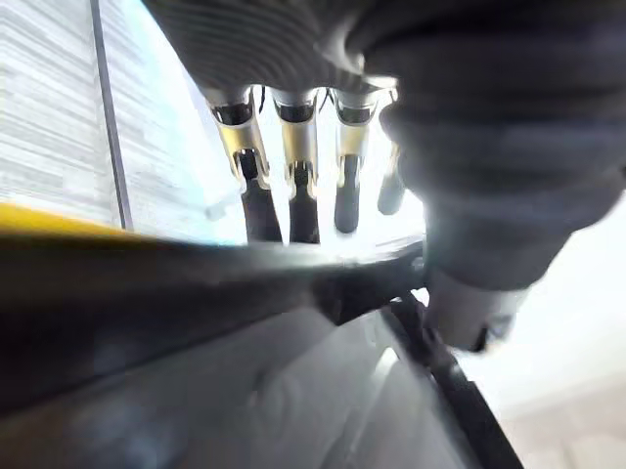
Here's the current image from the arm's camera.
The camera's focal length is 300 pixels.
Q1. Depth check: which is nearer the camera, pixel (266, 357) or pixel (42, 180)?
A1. pixel (266, 357)

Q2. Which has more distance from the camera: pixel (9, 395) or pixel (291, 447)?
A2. pixel (291, 447)

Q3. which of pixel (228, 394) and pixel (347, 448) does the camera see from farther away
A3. pixel (347, 448)

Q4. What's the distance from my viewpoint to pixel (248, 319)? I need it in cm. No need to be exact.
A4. about 9 centimeters

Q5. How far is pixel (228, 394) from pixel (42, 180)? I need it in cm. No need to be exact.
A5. about 74 centimeters

